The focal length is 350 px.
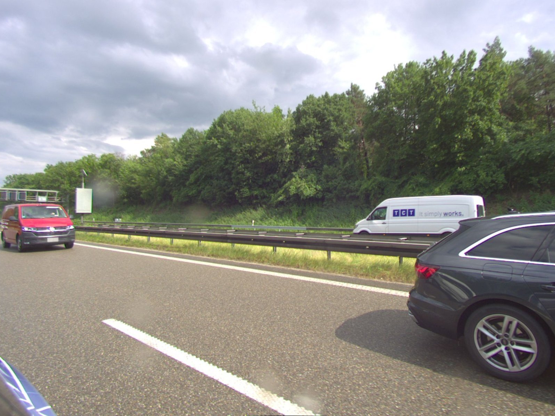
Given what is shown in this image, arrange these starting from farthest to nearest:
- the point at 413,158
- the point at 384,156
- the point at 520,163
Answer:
1. the point at 384,156
2. the point at 413,158
3. the point at 520,163

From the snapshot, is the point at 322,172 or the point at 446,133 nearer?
the point at 446,133

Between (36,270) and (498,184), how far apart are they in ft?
113

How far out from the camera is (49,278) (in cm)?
862

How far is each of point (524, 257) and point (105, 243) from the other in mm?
18391

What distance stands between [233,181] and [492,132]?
34.0 meters

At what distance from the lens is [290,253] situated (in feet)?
36.2

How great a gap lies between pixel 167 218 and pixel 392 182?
42.4 metres

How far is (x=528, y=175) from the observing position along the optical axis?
29652 mm

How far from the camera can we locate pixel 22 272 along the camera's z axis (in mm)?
9670

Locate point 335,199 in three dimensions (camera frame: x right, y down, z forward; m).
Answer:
(6.87, -1.01, 40.48)

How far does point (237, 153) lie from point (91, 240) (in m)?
32.7

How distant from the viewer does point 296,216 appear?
4261 centimetres

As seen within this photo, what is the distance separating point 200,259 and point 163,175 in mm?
65756

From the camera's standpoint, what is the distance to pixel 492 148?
104 feet

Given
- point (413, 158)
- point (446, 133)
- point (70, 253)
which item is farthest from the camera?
point (413, 158)

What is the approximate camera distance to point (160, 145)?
78038mm

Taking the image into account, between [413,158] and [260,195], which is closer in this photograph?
[413,158]

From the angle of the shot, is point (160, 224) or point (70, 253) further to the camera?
point (160, 224)

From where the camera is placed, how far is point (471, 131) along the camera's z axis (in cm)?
3460

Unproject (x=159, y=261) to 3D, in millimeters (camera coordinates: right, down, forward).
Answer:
(-3778, 1659, 11234)

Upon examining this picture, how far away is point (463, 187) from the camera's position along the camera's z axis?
3117 cm

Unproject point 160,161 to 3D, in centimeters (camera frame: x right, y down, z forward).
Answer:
(-2407, -945, 7227)
